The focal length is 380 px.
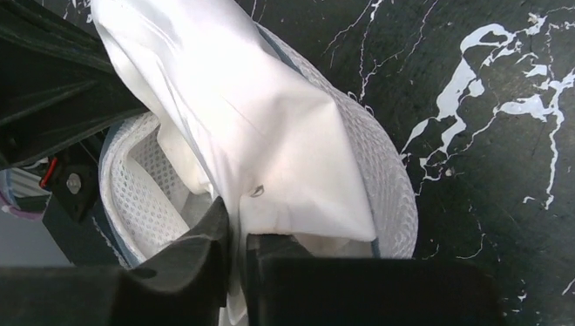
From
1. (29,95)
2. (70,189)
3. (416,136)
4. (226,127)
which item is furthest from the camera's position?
(70,189)

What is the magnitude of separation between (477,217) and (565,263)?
3.9cm

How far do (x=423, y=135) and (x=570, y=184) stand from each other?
6.6 centimetres

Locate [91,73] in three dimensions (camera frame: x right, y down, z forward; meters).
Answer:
(-0.088, -0.040, 0.162)

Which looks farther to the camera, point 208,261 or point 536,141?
point 536,141

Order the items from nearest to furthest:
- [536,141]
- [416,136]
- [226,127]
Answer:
[226,127] → [536,141] → [416,136]

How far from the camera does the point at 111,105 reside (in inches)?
6.91

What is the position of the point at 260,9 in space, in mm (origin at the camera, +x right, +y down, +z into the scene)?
(-18, -102, 249)

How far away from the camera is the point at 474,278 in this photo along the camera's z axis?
0.113ft

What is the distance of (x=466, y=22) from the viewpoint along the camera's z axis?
7.64 inches

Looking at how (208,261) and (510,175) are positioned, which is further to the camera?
(510,175)

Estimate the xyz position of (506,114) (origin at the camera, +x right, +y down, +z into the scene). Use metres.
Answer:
(0.104, -0.023, 0.187)

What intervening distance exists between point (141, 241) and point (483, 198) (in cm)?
17.4

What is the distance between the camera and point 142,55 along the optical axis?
132 mm

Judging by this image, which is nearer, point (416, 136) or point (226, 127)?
point (226, 127)

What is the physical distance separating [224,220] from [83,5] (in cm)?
33.0

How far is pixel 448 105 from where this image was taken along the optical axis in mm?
199

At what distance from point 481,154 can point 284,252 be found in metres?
0.146

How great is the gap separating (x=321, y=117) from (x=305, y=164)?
17 millimetres

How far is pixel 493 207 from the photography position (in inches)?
7.52

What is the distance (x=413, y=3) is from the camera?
0.673 ft

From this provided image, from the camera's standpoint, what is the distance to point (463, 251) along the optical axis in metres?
0.198

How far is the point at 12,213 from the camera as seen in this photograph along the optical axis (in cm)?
40.4
